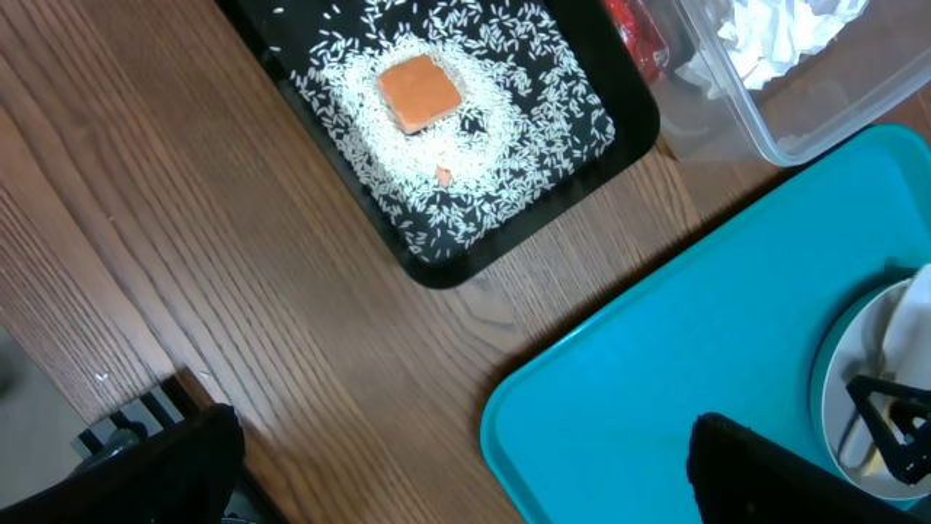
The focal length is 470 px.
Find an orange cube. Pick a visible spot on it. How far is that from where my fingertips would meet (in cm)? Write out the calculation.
Where the fingertips would meet: pixel (462, 431), depth: about 9.5 cm
Orange cube: pixel (422, 89), depth: about 28.2 cm
Forward = object depth - fingertip depth = 28.2 - 9.5 = 18.7 cm
Right of the fingertips: about -2.6 cm
Down from the fingertips: about -13.8 cm
Straight-line distance = sqrt(forward^2 + right^2 + down^2) = sqrt(18.7^2 + (-2.6)^2 + (-13.8)^2) = 23.4 cm
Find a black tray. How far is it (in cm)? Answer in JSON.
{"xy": [584, 160], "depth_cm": 32.8}
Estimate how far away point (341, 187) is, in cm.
30.5
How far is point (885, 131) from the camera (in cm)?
35.9
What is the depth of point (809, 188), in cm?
36.4
